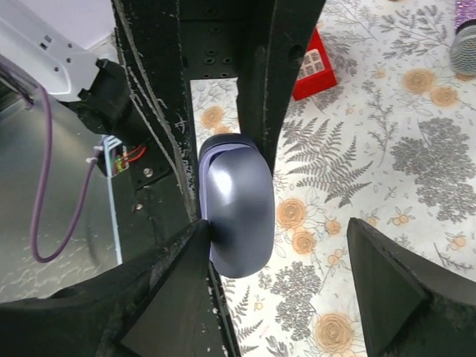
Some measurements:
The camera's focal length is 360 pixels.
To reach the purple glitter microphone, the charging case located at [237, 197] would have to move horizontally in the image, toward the right.
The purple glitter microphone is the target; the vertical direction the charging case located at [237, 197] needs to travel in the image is up.
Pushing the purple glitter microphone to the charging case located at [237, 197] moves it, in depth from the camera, closer
